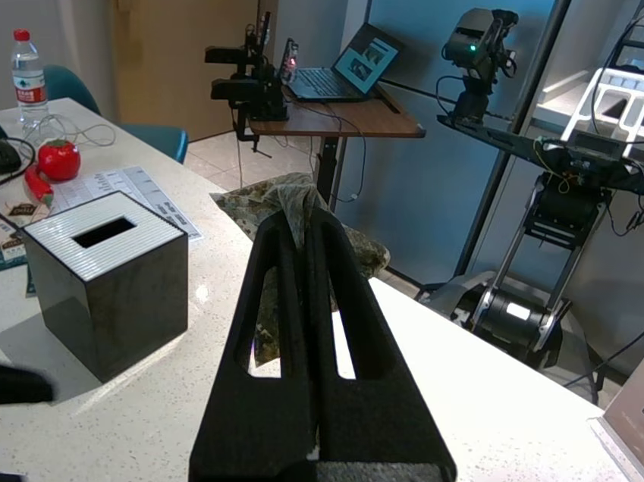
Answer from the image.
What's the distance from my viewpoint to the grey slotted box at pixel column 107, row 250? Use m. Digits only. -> 0.536
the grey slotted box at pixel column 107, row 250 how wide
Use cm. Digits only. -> 19.9
